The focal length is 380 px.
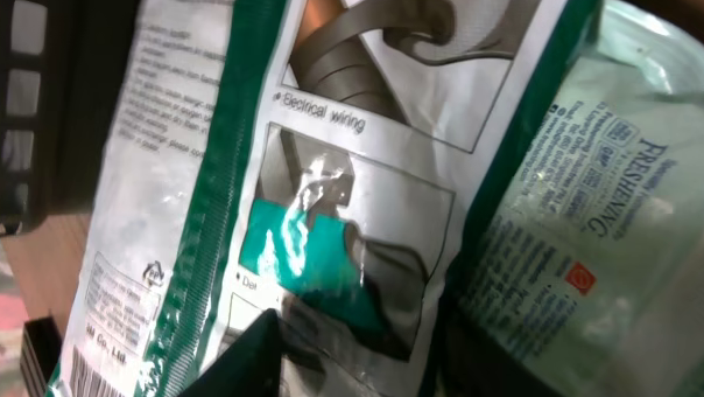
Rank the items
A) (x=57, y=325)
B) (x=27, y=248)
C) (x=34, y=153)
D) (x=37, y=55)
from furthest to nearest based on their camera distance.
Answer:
(x=27, y=248), (x=57, y=325), (x=34, y=153), (x=37, y=55)

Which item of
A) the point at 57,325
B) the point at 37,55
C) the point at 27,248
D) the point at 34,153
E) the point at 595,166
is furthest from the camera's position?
the point at 27,248

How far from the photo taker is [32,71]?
0.679 ft

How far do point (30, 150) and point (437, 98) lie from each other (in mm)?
260

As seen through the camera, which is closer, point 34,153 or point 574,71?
point 574,71

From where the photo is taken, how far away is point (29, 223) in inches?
10.09

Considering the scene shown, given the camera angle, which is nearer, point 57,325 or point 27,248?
point 57,325

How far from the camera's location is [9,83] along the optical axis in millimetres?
202

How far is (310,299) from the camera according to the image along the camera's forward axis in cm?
8.8

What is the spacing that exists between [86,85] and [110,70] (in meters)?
0.017

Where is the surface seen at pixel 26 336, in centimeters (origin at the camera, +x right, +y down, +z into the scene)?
(-32.9, 13.9, 37.8)

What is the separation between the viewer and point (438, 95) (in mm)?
79

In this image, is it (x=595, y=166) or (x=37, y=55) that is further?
(x=37, y=55)

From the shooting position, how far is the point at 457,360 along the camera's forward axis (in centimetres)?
8.6

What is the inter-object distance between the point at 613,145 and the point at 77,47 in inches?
10.46

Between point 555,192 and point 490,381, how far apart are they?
3.7 centimetres

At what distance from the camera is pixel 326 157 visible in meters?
0.087

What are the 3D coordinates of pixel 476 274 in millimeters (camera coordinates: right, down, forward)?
(27, 16, 81)

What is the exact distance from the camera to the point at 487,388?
6.9 cm

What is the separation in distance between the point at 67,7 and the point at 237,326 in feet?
0.697

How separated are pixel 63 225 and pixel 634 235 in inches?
16.79

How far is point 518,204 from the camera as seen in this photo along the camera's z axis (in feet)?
0.248

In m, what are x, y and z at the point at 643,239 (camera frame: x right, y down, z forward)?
(0.053, 0.008, 0.068)
